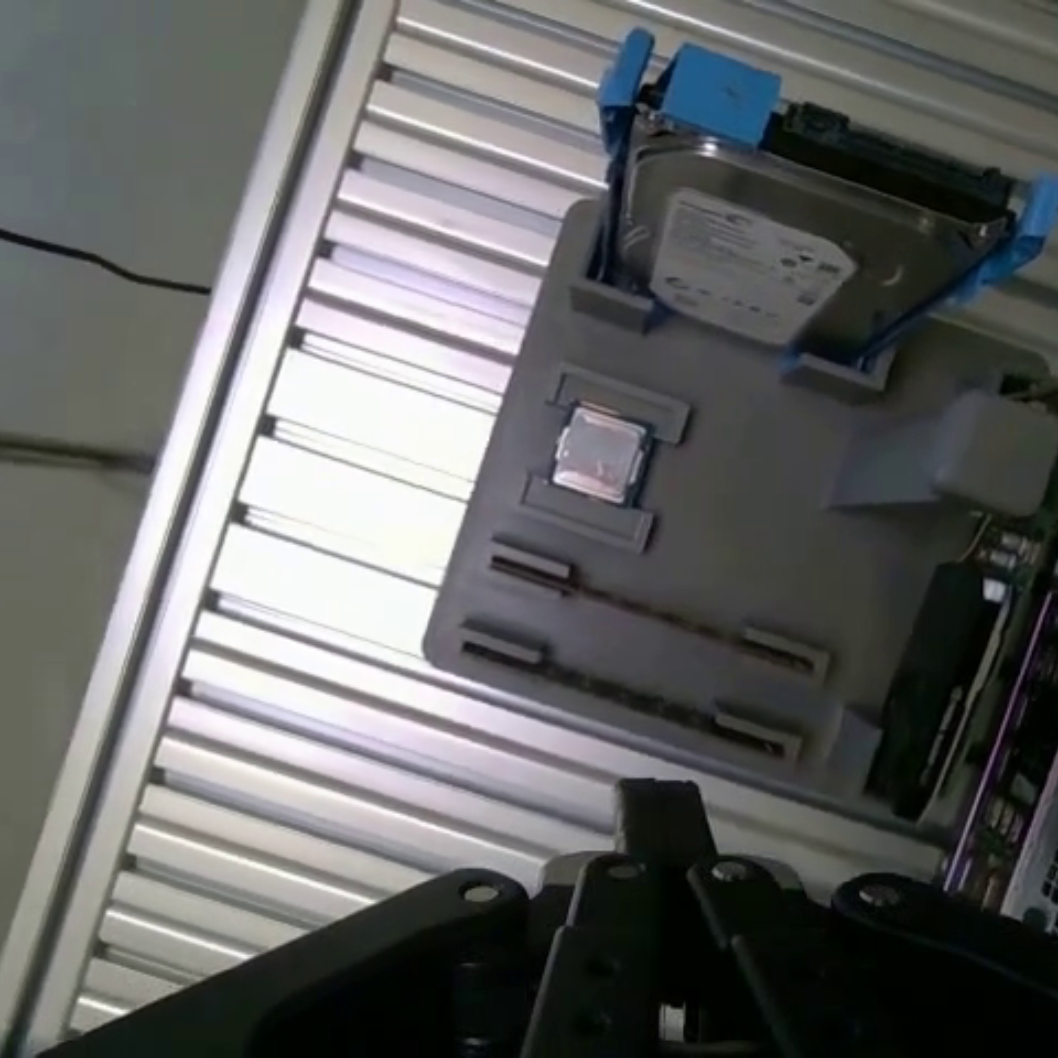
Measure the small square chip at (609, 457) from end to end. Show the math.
True span ≈ 3.6 cm
Opposite edges: (558, 440), (642, 468)
Span in pixels = √((642 - 558)² + (468 - 440)²) = 89 px
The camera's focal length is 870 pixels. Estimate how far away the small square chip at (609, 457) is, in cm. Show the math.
Distance = focal length × true span / span in pixels = 870 × 3.6 / 89 = 35.2 cm
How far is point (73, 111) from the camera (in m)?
1.131
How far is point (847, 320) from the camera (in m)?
0.299
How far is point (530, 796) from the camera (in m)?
0.374
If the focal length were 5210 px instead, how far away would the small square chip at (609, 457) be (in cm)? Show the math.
Distance = focal length × true span / span in pixels = 5210 × 3.6 / 89 = 210.7 cm
